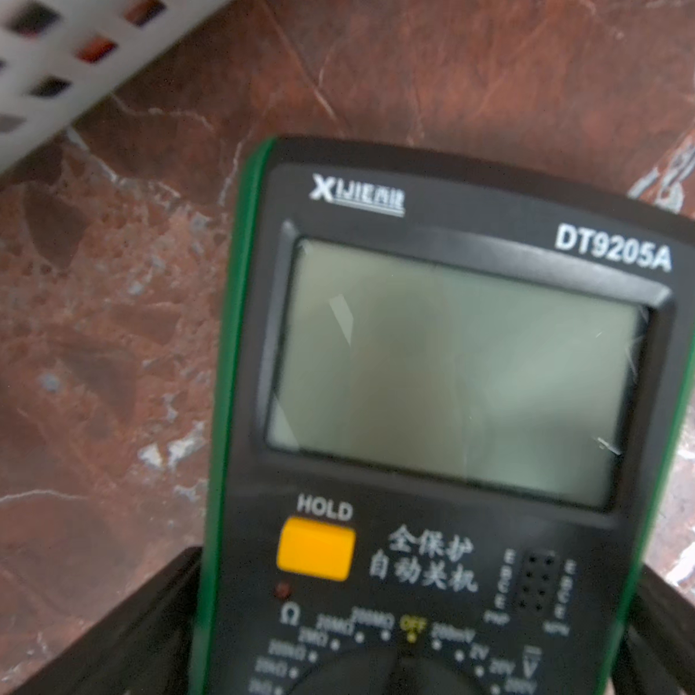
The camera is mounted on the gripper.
### Sliding a ruler held flat across the picture from its top edge downward, which of the green multimeter or the dial does the ruler reach first?
the green multimeter

### Gust hitting the green multimeter on its outward-facing side: would it move right or left in the photo?
left

### As a diptych made by cutting this image in two, which panel omits the green multimeter, left or right?
left

### If a waterline drawn on the image rose steadily from its bottom edge, which of the dial or the green multimeter would it reach last?
the green multimeter

